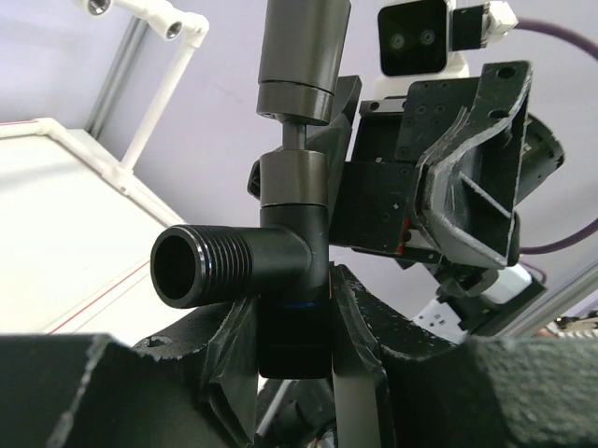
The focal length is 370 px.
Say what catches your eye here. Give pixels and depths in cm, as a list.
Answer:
- black T-shaped faucet (291, 252): 11.0 cm

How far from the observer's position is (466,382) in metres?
0.032

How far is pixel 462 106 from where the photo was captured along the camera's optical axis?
193 millimetres

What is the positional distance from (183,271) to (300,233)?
3.8 cm

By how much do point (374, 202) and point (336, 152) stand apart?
0.037m

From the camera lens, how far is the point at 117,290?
578 millimetres

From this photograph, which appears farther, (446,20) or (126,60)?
(126,60)

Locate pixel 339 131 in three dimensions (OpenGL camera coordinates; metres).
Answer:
(0.019, 0.049, -0.184)

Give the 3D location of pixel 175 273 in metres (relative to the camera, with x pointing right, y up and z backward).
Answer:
(-0.033, -0.011, -0.095)

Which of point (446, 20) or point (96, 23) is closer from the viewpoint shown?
point (446, 20)

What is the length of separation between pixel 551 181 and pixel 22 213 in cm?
89.6

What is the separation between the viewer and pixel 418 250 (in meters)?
0.191

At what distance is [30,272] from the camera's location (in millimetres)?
521

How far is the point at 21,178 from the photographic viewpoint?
0.635 meters

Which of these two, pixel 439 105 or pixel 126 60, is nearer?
pixel 439 105

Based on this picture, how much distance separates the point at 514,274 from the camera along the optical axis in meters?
0.439

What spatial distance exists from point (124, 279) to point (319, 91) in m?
0.587

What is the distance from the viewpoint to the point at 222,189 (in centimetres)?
83.3
